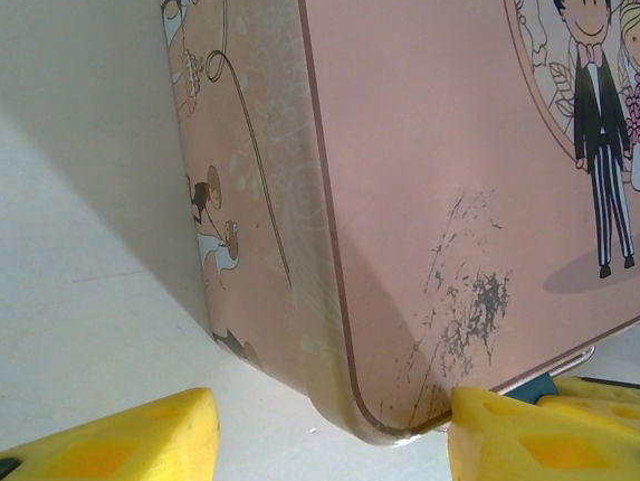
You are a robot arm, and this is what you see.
pixel (328, 377) camera depth - 8 centimetres
distance from camera to pixel (427, 309) - 9 centimetres
lens-to-pixel (57, 319) distance - 13 centimetres
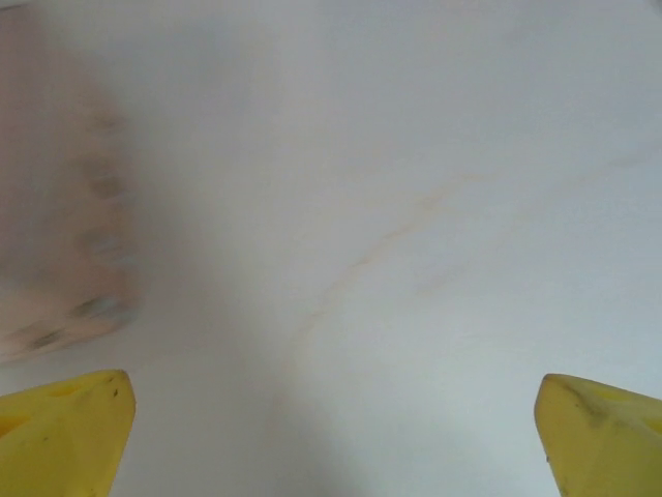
pixel (171, 410) camera depth - 21 centimetres
distance from camera to pixel (580, 224) - 23 centimetres
lens-to-pixel (189, 253) distance - 25 centimetres
